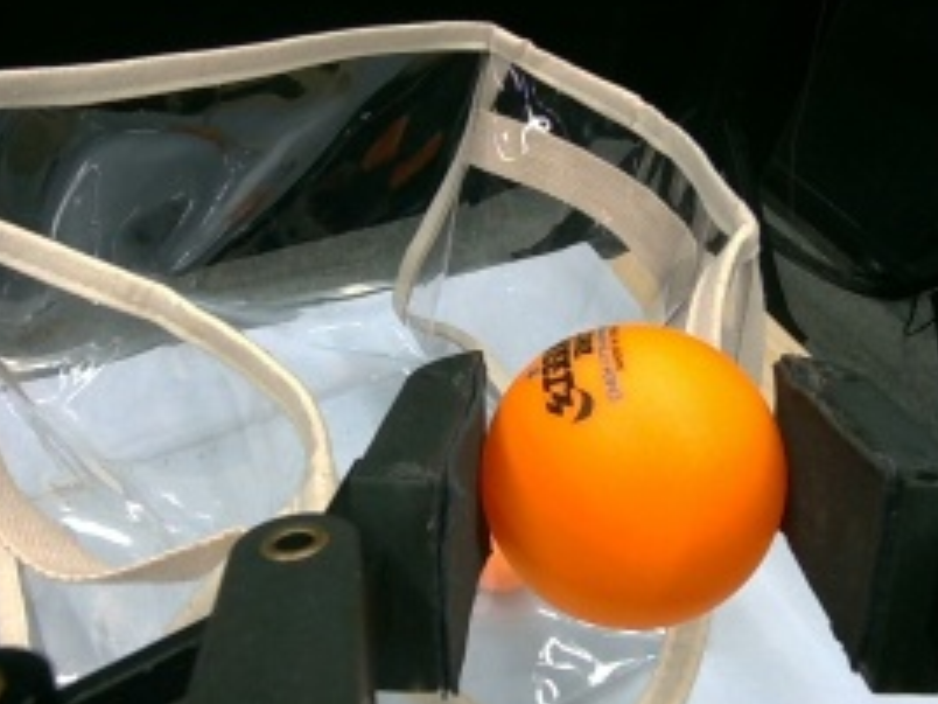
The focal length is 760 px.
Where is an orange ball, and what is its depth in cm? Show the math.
Position in the image: (635, 460)
Endpoints: (633, 327), (633, 628)
Span in the image = 628 - 327 = 301 px
Actual span ≈ 3.7 cm
Depth = focal length * actual span / span in the image = 760 * 3.7 / 301 = 9.3 cm
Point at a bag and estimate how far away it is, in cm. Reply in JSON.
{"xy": [166, 246], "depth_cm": 28.6}
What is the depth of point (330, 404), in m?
0.405
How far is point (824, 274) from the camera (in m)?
1.597
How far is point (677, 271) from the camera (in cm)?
28.4
